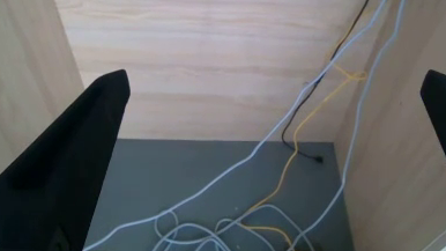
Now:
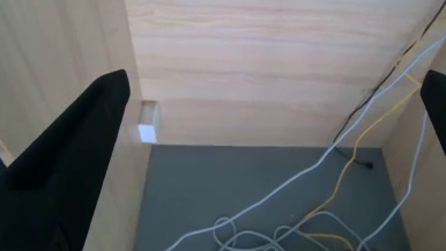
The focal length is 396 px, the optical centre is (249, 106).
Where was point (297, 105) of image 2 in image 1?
[241, 99]
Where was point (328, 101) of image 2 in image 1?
[272, 94]
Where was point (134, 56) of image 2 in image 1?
[70, 49]
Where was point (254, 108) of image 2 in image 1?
[199, 101]
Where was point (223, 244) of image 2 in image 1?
[163, 236]
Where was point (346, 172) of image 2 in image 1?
[290, 165]
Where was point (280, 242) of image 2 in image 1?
[220, 234]
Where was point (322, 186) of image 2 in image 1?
[269, 180]
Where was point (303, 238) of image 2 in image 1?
[244, 231]
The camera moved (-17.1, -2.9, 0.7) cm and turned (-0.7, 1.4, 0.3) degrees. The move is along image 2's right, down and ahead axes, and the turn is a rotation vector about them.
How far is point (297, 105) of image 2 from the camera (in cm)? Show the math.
Match in image 1: (241, 99)
Lens distortion: small
Corrected for the turn = (241, 99) rotated by (0.7, -1.4, -0.3) degrees = (231, 94)
Shift in x = 231 − 297 = -66 px
Pixels from centre = 231 − 249 = -18 px
Depth = (focal length × move right − pixels from centre × move ahead) / shift = (396 × (-17.1) − (-18) × 0.7) / (-66) = (-6771.6 − (-12.6)) / (-66) = -6759 / (-66) = 102.4 cm
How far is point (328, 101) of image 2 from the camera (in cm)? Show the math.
Match in image 1: (272, 94)
Lens distortion: small
Corrected for the turn = (272, 94) rotated by (0.7, -1.4, -0.3) degrees = (262, 89)
Shift in x = 262 − 328 = -66 px
Pixels from centre = 262 − 249 = 13 px
Depth = (focal length × move right − pixels from centre × move ahead) / shift = (396 × (-17.1) − 13 × 0.7) / (-66) = (-6771.6 − 9.1) / (-66) = -6780.7 / (-66) = 102.7 cm
